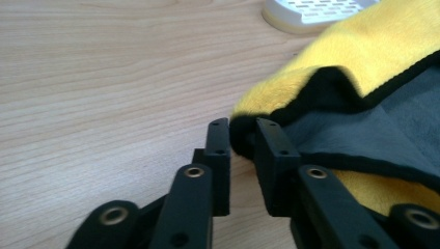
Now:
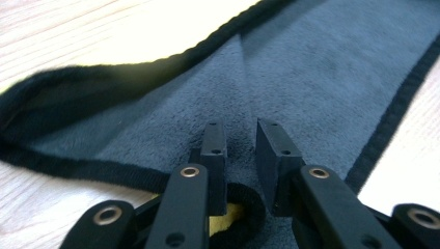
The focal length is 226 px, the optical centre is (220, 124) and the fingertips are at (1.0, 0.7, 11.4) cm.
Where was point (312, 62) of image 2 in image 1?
[419, 134]
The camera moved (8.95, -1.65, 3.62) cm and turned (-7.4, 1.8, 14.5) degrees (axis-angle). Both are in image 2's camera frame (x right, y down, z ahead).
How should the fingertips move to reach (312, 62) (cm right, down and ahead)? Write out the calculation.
Same point in image 1: (419, 134)
Lens distortion: small
Without the rotation = (419, 134) rotated by (7.4, -1.8, -14.5) degrees = (403, 56)
Disparity in x = 403 − 312 = 91 px
Pixels from centre = 403 − 220 = 183 px
Depth = (focal length × move right − pixels from centre × move ahead) / disparity = (226 × 8.95 − 183 × 3.62) / 91 = (2022.7 − 662.46) / 91 = 1360.24 / 91 = 14.9 cm
Right of the camera = (x − centre x) × depth / focal length = (312 − 220) × 14.9 / 226 = 6.1 cm
Down from the camera = (y − centre y) × depth / focal length = (62 − 124) × 14.9 / 226 = -4.1 cm
Offset = (right, down, depth) − fingertips = (6.1, -4.1, 14.9) − (1.0, 0.7, 11.4) = (5.1, -4.8, 3.5) cm
Is that point where the fingertips would close? no
